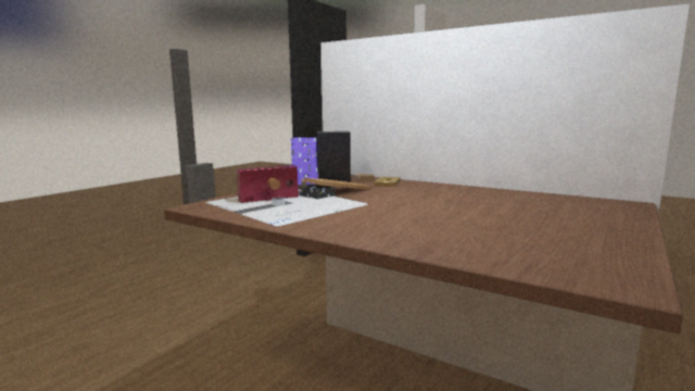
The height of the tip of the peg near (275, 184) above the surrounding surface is 2.8 cm.
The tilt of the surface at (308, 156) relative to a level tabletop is 68°.
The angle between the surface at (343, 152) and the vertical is 0°.
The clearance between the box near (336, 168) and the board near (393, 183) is 8.3 cm.
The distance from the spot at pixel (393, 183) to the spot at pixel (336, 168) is 20.0 cm.
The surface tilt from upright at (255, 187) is 0°.
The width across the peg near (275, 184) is 2.9 cm.
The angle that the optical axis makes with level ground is 12°.
